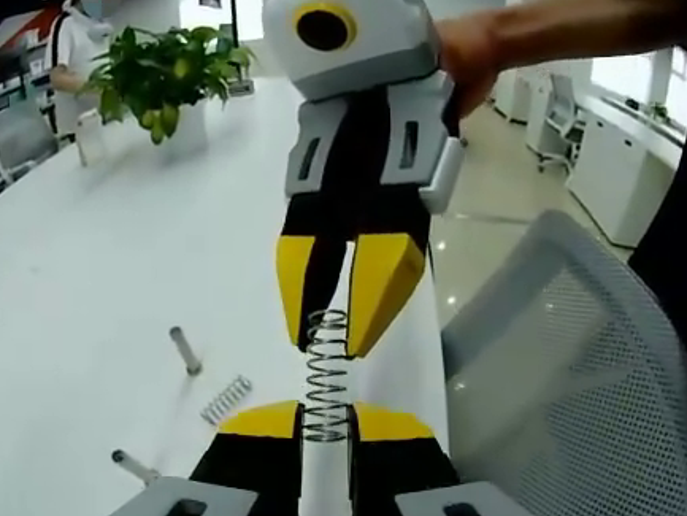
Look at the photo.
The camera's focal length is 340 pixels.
closer to camera: pixel x=64, y=105 or pixel x=254, y=151?
Pixel x=254, y=151
Next: depth of pixel x=521, y=202 minus depth of pixel x=570, y=19. (Unit: centimeters)
203.5 cm
Quick one: depth of pixel x=416, y=389 (centimeters)?
27.6 cm
Tell me if pixel x=165, y=227 is nearer to the camera than 22 cm.
No
what's the real distance pixel x=614, y=250 to pixel x=165, y=227
(Unit: centimeters)
248.5 cm
